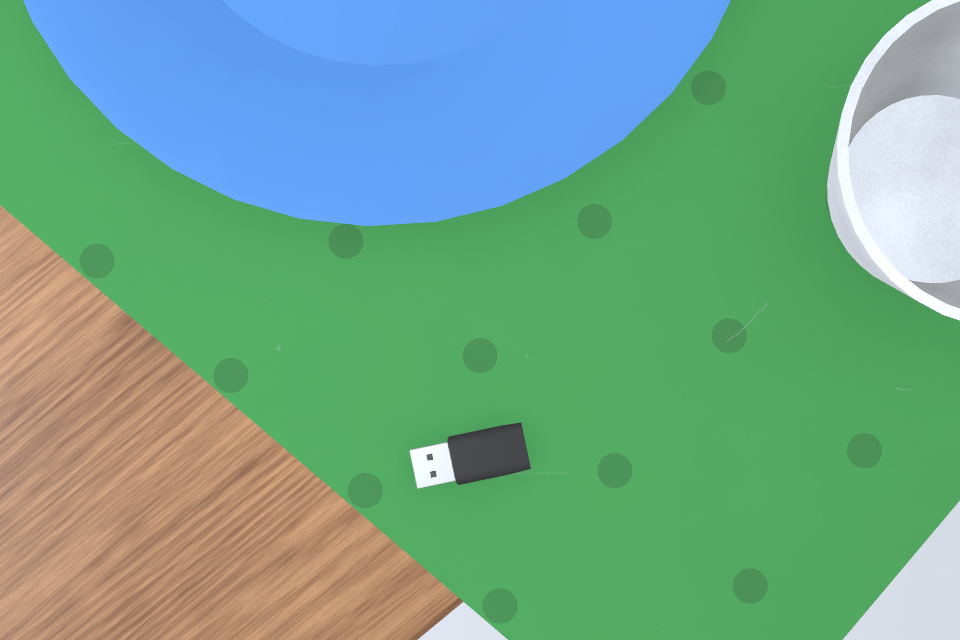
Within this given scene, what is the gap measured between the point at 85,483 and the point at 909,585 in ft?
2.579

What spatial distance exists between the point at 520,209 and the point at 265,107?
84mm

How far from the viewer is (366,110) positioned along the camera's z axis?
610 mm

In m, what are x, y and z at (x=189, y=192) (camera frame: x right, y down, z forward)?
(-0.090, -0.039, 0.618)

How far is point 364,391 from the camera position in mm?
616

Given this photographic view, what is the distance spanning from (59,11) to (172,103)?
44mm

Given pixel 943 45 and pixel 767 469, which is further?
pixel 767 469

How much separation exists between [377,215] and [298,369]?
0.055m

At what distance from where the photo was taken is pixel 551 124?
1.987 feet

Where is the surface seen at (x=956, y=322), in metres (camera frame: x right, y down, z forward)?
(0.147, 0.001, 0.617)

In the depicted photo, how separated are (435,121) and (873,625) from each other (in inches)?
30.26

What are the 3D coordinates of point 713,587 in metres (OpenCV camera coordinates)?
(0.072, 0.082, 0.614)

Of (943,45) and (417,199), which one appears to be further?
(417,199)

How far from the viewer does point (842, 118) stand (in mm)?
524

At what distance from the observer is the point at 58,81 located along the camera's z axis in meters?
0.619

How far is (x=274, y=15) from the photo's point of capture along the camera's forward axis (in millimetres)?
616

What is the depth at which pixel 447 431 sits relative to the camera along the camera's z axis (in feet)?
2.020

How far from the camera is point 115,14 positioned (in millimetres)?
608

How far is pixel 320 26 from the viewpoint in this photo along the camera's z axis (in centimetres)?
61.6

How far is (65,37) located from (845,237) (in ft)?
0.789
